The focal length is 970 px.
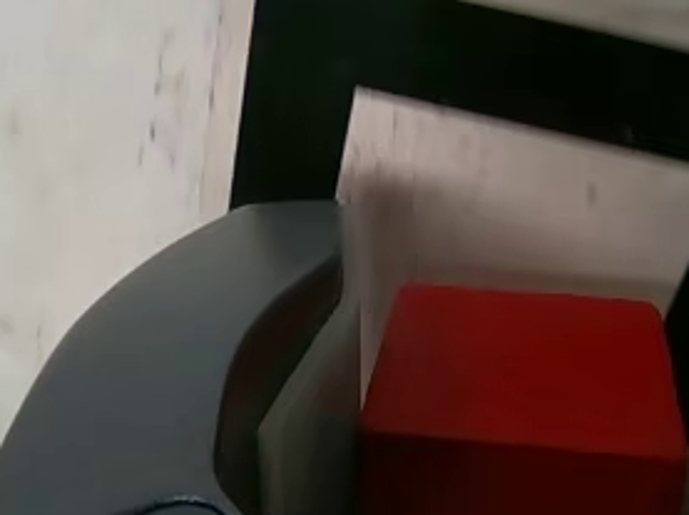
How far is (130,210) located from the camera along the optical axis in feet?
0.579

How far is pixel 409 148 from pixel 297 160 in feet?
0.063

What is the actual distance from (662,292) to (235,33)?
85mm

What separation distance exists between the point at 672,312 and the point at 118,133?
0.102 meters

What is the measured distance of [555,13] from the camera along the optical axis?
0.150m

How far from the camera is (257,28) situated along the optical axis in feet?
0.516

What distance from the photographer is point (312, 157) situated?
0.167 m

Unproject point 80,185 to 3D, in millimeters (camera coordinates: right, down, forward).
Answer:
(-47, -13, 175)

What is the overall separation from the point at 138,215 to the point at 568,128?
0.077m

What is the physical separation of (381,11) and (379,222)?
0.036 meters

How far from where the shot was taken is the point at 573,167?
161 millimetres

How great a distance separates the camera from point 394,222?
171mm

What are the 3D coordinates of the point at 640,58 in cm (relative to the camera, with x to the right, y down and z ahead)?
(4.5, -3.0, 15.1)

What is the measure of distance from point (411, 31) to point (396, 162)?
0.073 ft

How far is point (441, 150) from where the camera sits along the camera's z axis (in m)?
0.163

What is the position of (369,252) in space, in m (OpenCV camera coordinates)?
(0.004, -0.001, 0.174)

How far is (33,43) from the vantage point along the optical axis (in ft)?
0.536

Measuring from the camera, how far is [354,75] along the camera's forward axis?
159mm
